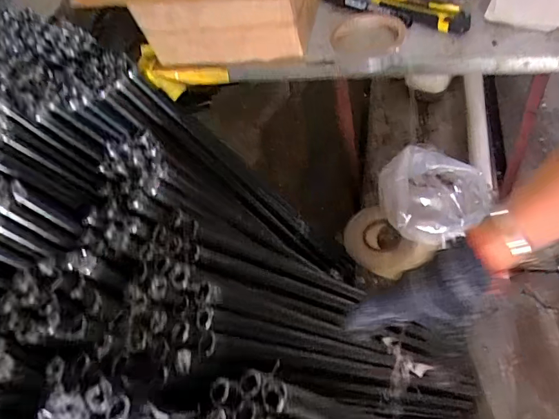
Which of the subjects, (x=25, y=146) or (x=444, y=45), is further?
(x=25, y=146)

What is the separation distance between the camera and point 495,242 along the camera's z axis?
356 mm

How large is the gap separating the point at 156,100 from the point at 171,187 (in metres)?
0.129

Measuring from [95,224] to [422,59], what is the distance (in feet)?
1.465

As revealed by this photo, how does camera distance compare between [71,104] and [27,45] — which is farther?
[27,45]

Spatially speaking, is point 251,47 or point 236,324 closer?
point 236,324

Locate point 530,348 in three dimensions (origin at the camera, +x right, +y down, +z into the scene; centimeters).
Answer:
(63.9, 35.4, 102.2)

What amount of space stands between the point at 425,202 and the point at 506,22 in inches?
19.41

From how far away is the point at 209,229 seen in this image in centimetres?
57.2

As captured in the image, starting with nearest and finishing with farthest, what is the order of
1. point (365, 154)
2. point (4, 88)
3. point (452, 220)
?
point (4, 88), point (452, 220), point (365, 154)

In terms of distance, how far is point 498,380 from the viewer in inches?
39.92

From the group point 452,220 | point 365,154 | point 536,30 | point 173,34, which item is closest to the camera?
point 536,30

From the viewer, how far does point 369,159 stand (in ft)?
3.625

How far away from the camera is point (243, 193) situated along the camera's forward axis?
774mm

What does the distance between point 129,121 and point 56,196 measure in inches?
5.03

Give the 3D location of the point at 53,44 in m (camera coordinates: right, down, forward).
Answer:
(-0.303, -0.225, 0.633)

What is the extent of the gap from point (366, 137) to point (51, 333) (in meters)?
0.820

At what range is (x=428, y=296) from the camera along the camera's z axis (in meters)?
0.380

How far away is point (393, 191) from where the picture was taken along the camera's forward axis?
0.933 m

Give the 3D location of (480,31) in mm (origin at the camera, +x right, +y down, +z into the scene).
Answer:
(237, -211, 481)

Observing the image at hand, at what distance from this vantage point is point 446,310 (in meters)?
0.374

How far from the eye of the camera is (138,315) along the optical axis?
471mm

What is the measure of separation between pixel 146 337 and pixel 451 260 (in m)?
0.318
